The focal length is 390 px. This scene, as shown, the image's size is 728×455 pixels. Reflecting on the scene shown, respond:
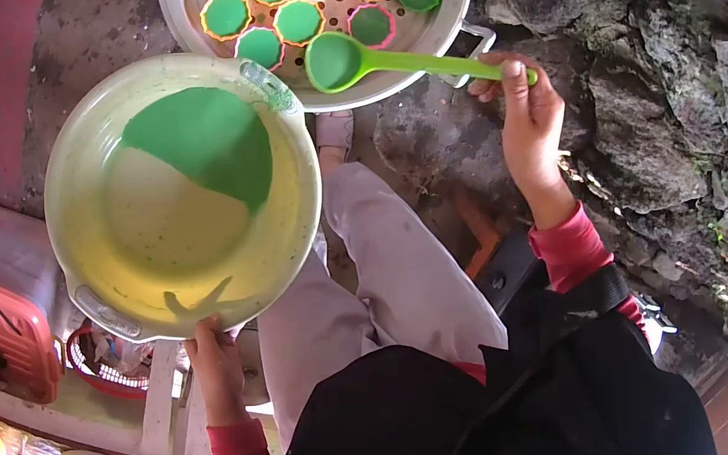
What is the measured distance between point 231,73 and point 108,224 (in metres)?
0.244

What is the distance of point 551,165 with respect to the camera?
0.315 meters

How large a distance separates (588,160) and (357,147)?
61.7 centimetres

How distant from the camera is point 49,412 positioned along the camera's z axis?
1.746 feet

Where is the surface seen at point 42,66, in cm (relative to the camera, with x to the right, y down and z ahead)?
(-84.6, -45.2, 70.0)

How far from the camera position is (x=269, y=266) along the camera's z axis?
460 millimetres

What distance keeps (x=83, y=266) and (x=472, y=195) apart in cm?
105.2

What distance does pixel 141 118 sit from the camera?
0.417m

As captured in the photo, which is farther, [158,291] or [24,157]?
[24,157]

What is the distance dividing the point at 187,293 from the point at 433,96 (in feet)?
2.763

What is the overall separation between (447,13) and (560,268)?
1.156 feet

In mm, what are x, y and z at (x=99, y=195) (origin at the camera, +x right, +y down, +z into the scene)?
(-327, -43, 400)

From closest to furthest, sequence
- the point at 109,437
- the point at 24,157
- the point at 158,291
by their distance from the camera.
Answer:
the point at 158,291 → the point at 109,437 → the point at 24,157

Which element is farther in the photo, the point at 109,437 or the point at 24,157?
the point at 24,157

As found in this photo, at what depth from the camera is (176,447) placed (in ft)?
2.619

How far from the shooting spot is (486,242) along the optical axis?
972mm

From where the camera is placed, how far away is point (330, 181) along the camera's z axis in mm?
954

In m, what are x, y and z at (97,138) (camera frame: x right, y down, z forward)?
(-0.306, -0.108, 0.362)

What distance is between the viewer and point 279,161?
0.475 m

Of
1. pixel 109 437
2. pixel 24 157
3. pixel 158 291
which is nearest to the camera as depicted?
pixel 158 291

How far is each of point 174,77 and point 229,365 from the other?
1.084 ft

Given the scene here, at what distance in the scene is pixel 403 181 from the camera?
45.47 inches
